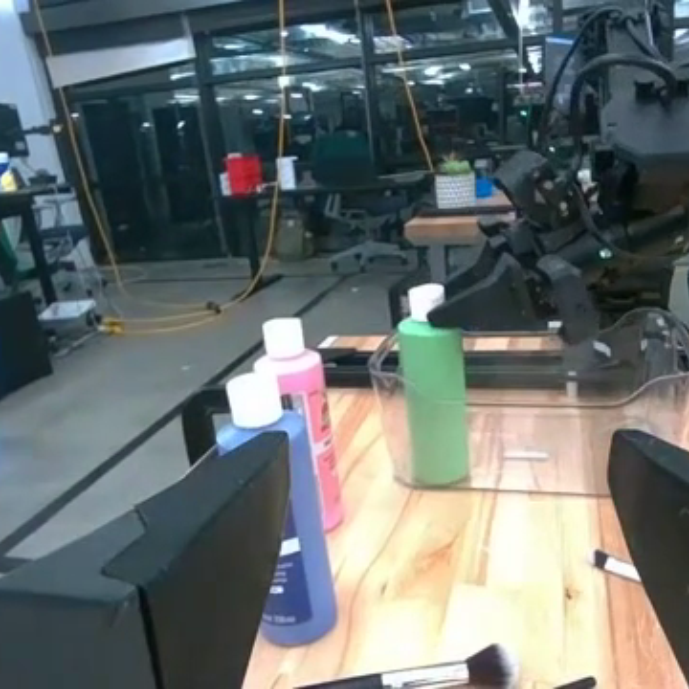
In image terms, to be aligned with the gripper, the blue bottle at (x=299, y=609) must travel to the right.
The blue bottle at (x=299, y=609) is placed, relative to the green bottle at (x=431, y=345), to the left in this shot.
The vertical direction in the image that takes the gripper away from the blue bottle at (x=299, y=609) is up.
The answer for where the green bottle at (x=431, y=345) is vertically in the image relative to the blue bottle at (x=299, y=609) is up.
